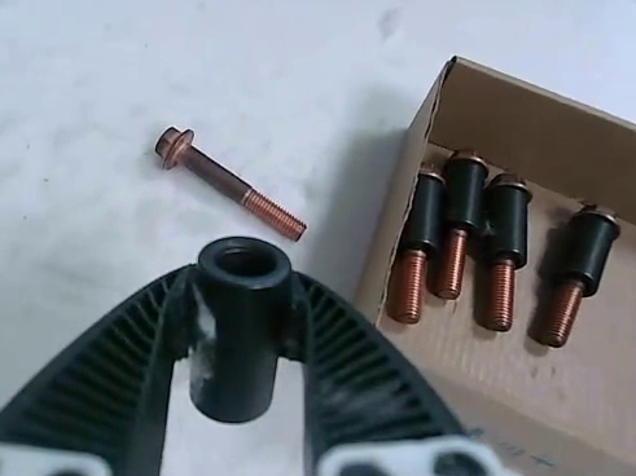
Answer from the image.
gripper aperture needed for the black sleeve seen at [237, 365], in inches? ~0.8 inches
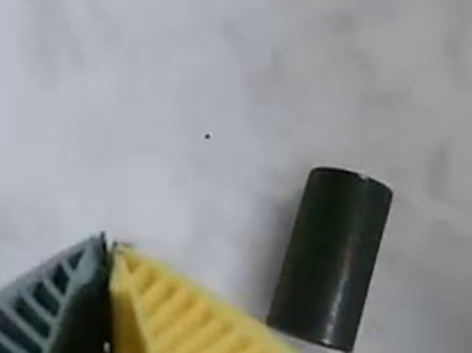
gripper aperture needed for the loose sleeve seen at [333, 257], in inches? ~0.7 inches
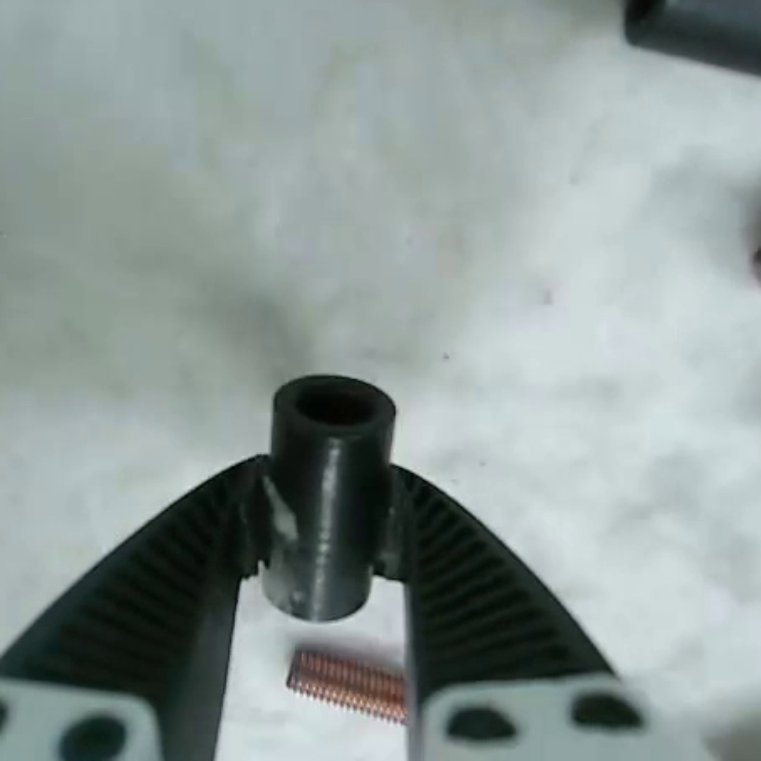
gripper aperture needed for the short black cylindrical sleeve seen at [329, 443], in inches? ~0.7 inches
